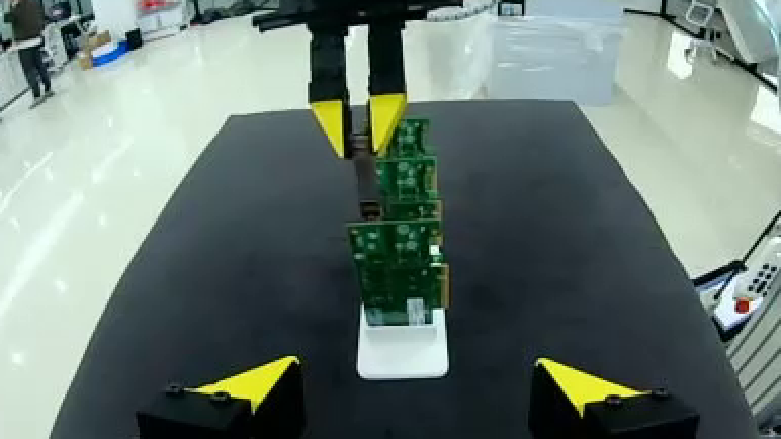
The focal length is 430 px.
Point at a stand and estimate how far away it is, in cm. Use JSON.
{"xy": [403, 348], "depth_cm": 36.9}
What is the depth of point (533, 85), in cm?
241.9
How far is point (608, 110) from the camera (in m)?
2.536
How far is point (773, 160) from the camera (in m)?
2.080
